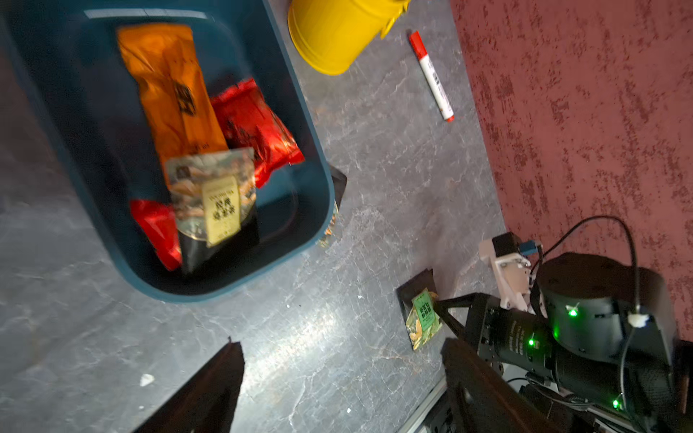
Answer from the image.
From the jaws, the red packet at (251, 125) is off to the left as seen in the photo.
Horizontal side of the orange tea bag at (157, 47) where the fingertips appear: right
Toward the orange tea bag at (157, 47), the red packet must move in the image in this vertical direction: up.
